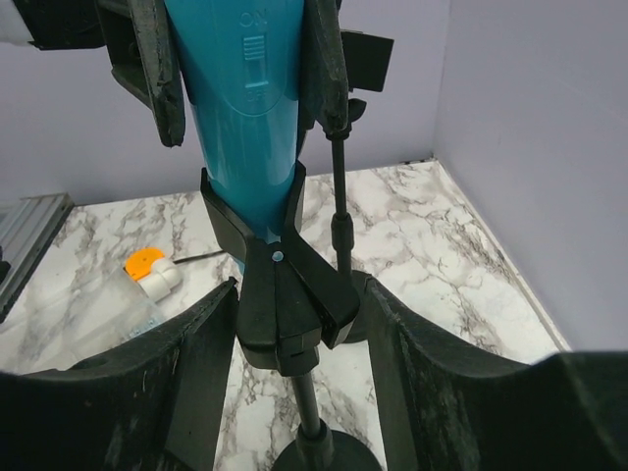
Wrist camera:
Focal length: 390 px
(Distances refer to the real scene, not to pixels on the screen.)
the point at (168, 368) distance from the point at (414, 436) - 2.0 in.
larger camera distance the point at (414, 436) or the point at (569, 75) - The point at (569, 75).
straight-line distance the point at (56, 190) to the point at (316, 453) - 29.9 in.
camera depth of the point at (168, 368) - 3.0 in.
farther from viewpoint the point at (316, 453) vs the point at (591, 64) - The point at (591, 64).
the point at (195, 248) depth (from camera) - 24.0 in.
